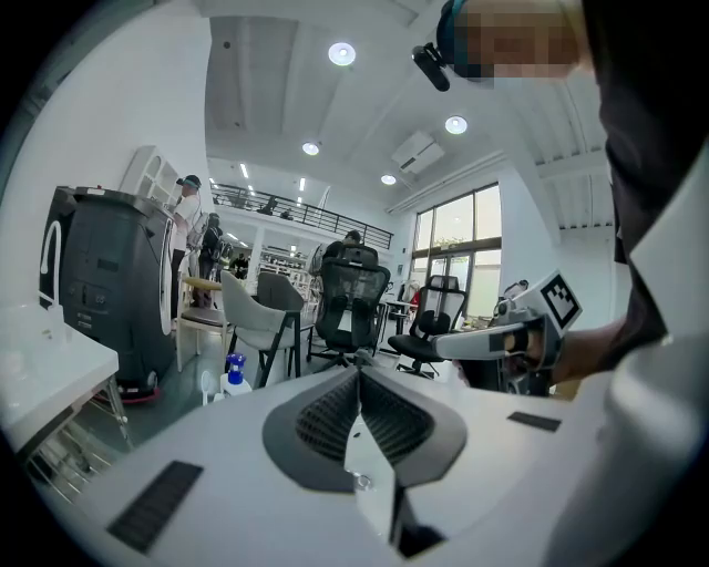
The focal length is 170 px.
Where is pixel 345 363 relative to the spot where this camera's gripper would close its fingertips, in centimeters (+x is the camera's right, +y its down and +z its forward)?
(-10.6, 69.5, 132.6)

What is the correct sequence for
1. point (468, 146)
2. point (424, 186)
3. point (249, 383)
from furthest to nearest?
1. point (424, 186)
2. point (468, 146)
3. point (249, 383)

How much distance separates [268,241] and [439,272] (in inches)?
232.53

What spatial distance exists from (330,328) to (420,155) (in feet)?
17.127

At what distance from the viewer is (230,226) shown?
495.2 cm

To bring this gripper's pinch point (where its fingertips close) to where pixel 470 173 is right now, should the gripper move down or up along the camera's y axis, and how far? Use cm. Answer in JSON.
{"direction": "up", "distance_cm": 294.8}

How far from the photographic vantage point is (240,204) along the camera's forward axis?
500.0cm

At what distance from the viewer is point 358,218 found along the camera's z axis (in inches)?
248.20

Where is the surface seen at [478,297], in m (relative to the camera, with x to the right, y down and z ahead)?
(3.062, 0.381, 3.634)

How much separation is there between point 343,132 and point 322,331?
5.716 meters

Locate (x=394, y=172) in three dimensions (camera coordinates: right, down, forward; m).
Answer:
(1.387, -3.908, 5.213)

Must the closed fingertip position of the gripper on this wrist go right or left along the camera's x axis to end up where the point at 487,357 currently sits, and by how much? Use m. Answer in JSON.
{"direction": "right", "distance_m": 0.133}

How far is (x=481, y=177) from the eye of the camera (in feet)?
11.198

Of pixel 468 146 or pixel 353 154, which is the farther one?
pixel 353 154

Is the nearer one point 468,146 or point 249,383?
point 249,383

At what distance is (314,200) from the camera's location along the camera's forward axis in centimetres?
603.6

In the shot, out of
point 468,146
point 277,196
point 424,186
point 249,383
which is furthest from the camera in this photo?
point 277,196

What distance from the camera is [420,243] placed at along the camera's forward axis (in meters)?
5.820

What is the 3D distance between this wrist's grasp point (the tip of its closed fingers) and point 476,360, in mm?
172

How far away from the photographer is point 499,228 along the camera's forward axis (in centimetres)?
325.6

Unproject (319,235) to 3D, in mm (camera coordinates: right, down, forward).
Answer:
(-1275, -1660, 5701)

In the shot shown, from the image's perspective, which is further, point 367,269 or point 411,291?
point 411,291

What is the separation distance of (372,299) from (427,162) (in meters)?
5.064

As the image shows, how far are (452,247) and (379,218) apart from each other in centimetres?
317.1

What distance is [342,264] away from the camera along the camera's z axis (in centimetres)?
120.2

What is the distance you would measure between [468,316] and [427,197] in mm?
4081

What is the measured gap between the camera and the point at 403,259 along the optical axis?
5925 millimetres
